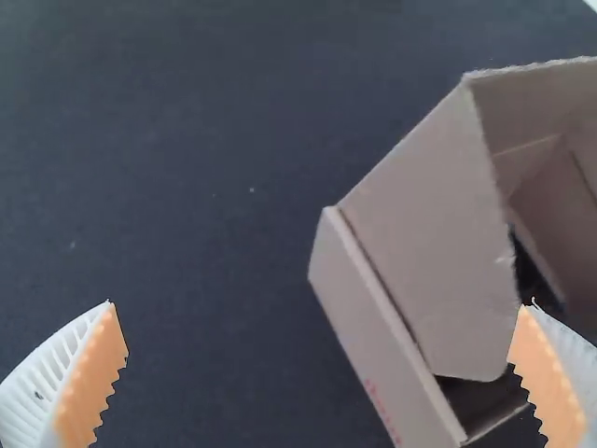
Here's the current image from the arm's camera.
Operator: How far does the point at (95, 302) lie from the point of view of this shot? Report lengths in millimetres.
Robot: 289 millimetres
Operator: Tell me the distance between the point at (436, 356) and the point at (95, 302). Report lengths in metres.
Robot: 0.205 metres
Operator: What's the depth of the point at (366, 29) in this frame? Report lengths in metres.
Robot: 0.451 metres
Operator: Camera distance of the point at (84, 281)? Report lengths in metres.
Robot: 0.294 metres
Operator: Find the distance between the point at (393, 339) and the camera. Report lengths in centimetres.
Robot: 22.1 centimetres
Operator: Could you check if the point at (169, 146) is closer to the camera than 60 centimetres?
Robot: Yes
